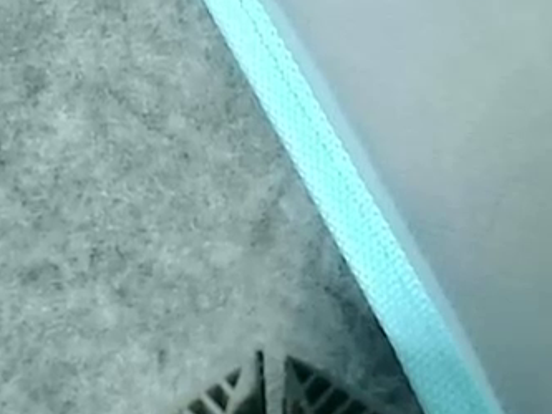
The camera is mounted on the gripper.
The distance from the camera to pixel [130, 141] exceeds that to pixel [314, 403] by 0.060 m.
Along the camera's viewing axis, pixel [499, 10] is 0.159 m out.
The depth of pixel [27, 279] is 0.169 m.
In camera coordinates, pixel [183, 62] has a depth of 0.176 m.
